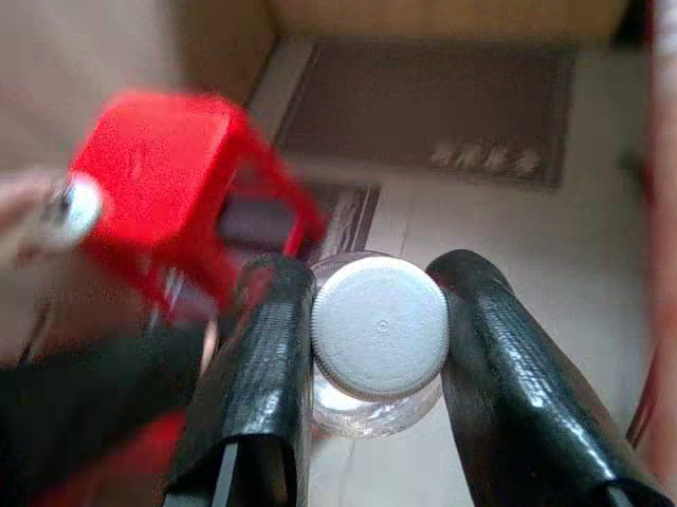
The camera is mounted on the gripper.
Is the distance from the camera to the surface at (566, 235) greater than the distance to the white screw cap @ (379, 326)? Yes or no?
yes
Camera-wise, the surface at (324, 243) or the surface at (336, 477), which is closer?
the surface at (336, 477)
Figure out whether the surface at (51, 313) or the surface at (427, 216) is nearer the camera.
the surface at (51, 313)
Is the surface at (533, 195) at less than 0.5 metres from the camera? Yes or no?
no
